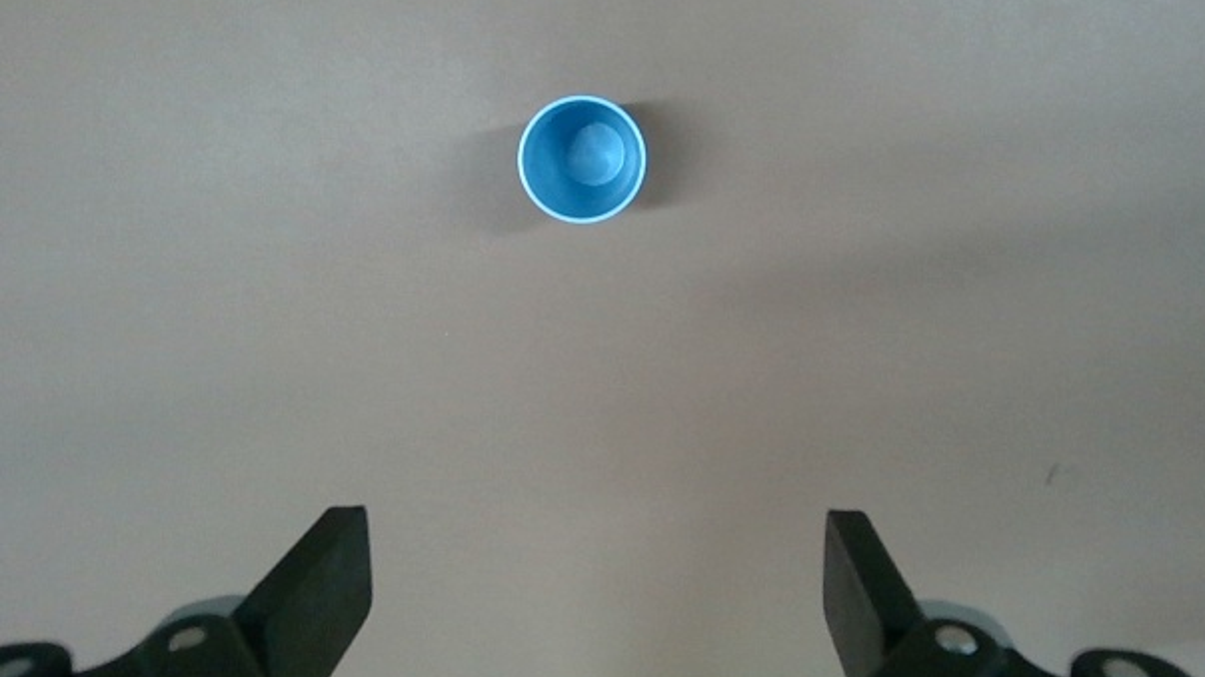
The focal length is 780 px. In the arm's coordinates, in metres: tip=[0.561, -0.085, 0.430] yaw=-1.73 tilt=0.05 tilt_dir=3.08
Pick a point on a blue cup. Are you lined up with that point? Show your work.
Blue cup: pixel (584, 156)
Where the gripper would land: (629, 268)
Error right in the image: about -0.031 m
Error up in the image: about 0.084 m
Image right, in the arm's axes = (cos(yaw), sin(yaw)) = (cos(-1.73), sin(-1.73)) = (-0.159, -0.987)
Image up, in the arm's axes = (-sin(yaw), cos(yaw)) = (0.987, -0.159)
Move = error right * image right + error up * image up = -0.031 * (-0.159, -0.987) + 0.084 * (0.987, -0.159) = (0.088, 0.017) m
Target = tip + move = (0.561, -0.085) + (0.088, 0.017) = (0.649, -0.068) m
Distance to move = sqrt(0.088^2 + 0.017^2) = 0.090 m
Lined up (within 0.02 m)? 0.090 >= 0.02, so no
